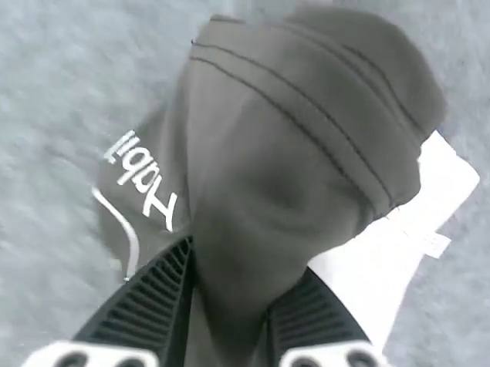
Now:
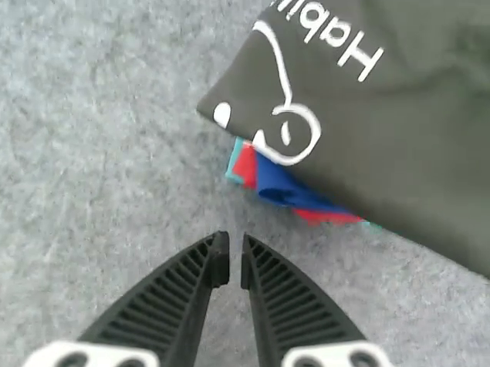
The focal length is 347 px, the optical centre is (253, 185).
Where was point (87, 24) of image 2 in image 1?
[23, 130]
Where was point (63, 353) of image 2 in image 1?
on the gripper
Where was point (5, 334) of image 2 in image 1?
out of view
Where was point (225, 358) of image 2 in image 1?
out of view
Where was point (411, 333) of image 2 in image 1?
out of view
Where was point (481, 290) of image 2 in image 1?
hidden
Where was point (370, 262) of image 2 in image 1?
hidden
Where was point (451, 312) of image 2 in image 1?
out of view
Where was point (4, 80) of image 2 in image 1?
out of view
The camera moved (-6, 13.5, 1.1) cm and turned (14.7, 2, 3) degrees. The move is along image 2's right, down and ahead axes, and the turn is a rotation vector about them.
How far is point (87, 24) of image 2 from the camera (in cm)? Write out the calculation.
In image 1: (23, 130)
Lens distortion: small
With the camera's turn undone = (23, 130) rotated by (-14.7, -2, -3) degrees = (6, 232)
Shift in y = 232 - 24 = 208 px
Pixels from centre = 232 - 185 = 47 px
Depth = (focal length * move down - pixels from centre * move ahead) / shift = (347 * 13.5 - 47 * 1.1) / 208 = (4684.5 - 51.7) / 208 = 4632.8 / 208 = 22.3 cm
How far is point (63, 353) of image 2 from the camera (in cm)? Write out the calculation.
In image 1: it moves with the camera, so can't triangulate
Estimated depth ≈ 7.1 cm
